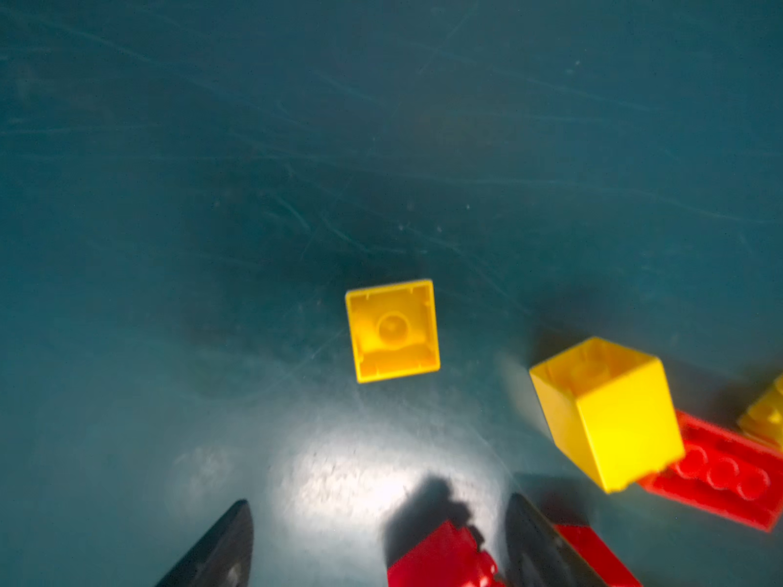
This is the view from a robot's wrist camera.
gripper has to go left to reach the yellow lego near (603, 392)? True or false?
false
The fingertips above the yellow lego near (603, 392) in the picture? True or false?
false
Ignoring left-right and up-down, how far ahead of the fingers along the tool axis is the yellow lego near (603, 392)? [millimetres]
30 millimetres
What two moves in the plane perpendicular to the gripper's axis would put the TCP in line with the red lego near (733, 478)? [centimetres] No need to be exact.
15 centimetres right, then 3 centimetres down
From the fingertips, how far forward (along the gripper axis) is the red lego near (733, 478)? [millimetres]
32 millimetres
